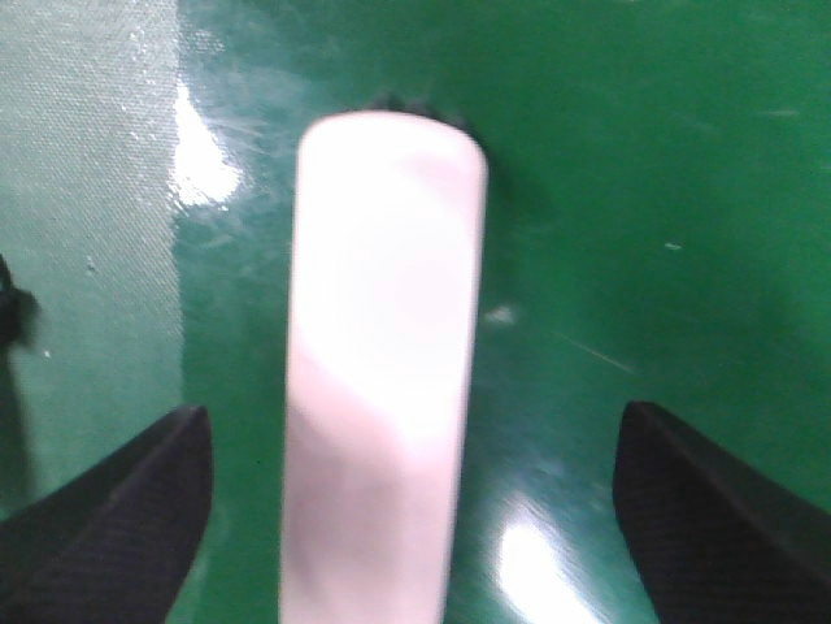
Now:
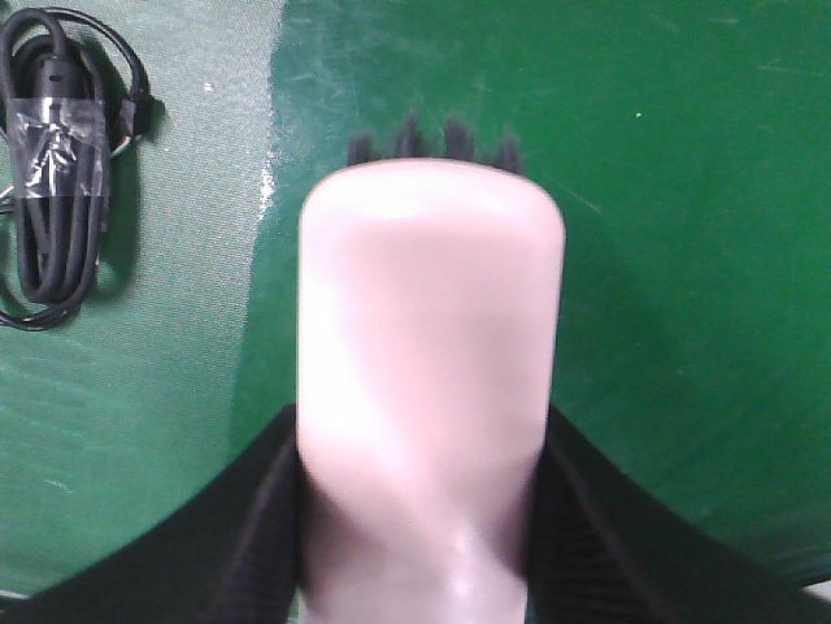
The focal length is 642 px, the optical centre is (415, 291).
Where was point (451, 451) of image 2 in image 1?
moved
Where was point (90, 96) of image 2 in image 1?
out of view
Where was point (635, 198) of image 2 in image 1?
[672, 345]
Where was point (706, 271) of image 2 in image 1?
[767, 423]
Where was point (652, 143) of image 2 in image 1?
[689, 276]
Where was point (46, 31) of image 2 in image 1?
out of view
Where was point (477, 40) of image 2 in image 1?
hidden
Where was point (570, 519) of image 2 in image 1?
on the gripper
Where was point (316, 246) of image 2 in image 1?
moved
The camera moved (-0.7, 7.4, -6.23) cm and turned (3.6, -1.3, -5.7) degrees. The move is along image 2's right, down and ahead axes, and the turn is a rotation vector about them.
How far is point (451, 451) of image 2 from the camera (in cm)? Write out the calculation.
In image 1: it moved, so can't triangulate
Estimated depth: about 10.1 cm
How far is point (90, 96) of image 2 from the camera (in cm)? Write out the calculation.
In image 1: out of view, so can't triangulate
Estimated depth: about 23.7 cm
